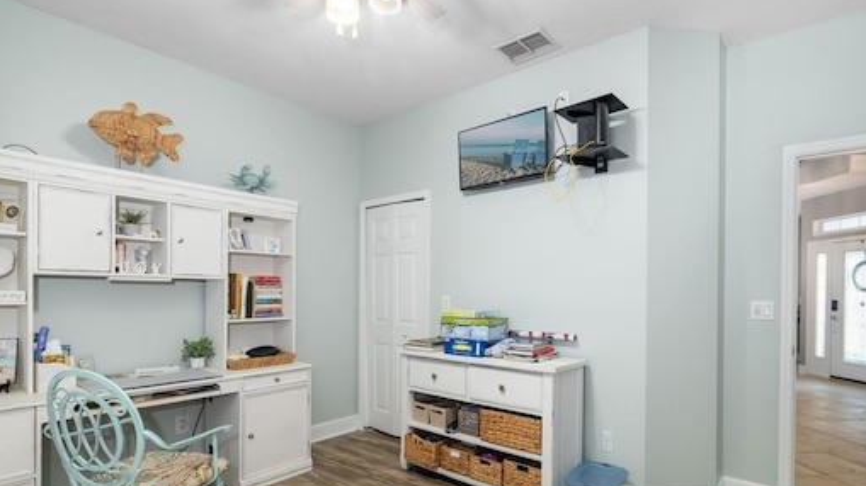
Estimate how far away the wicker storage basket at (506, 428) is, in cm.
276.0
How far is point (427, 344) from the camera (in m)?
3.33
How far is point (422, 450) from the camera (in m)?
3.18
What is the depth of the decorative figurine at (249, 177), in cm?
335.5
